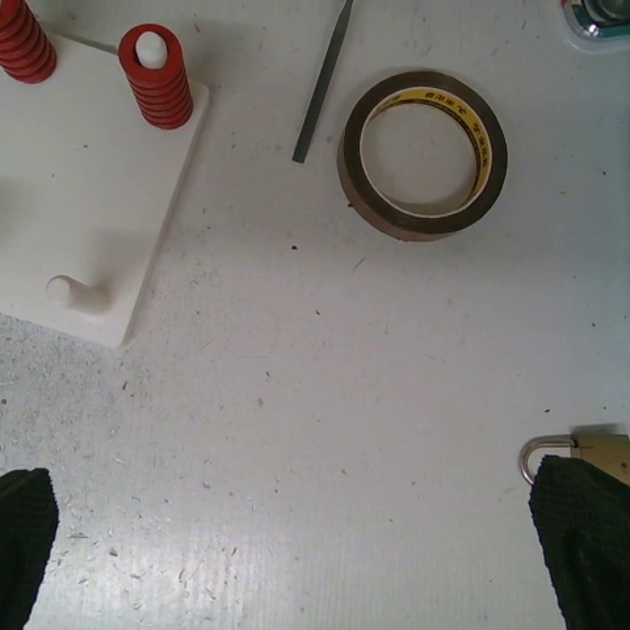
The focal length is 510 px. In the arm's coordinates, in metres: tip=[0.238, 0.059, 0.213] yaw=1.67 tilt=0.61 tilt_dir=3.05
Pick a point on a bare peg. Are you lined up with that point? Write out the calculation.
Bare peg: at (64, 290)
Going straight down, the gripper lands at: (243, 413)
Offset right in the picture ≈ -0.080 m
Offset up in the picture ≈ 0.058 m
Picture right, in the arm's axes = (cos(yaw), sin(yaw)) = (cos(1.67), sin(1.67)) = (-0.099, 0.995)
Picture up, in the arm's axes = (-sin(yaw), cos(yaw)) = (-0.995, -0.099)
Move = offset right · picture right + offset up · picture up = -0.080 · (-0.099, 0.995) + 0.058 · (-0.995, -0.099) = (-0.050, -0.085) m
Target = tip + move = (0.238, 0.059) + (-0.050, -0.085) = (0.188, -0.026) m
Length of the move = √((-0.050)² + (-0.085)²) = 0.099 m
Lined up (within 0.02 m)? 0.099 ≥ 0.02, so no
